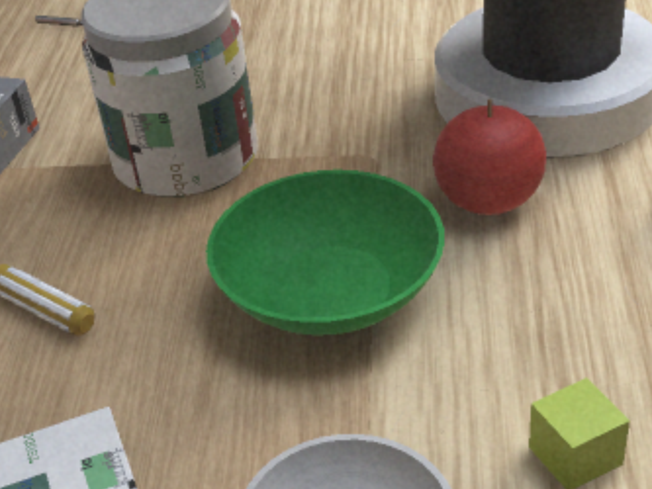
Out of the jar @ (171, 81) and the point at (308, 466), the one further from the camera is the jar @ (171, 81).
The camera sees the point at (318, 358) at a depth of 53.0 cm.
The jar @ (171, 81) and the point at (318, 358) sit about 17.1 cm from each other.
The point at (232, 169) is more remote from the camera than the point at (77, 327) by 9.0 cm.
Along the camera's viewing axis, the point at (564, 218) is 60.0 cm out.
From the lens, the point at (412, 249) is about 56.4 cm away.
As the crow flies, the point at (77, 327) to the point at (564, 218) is 26.4 cm.
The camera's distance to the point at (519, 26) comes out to 62.6 cm.
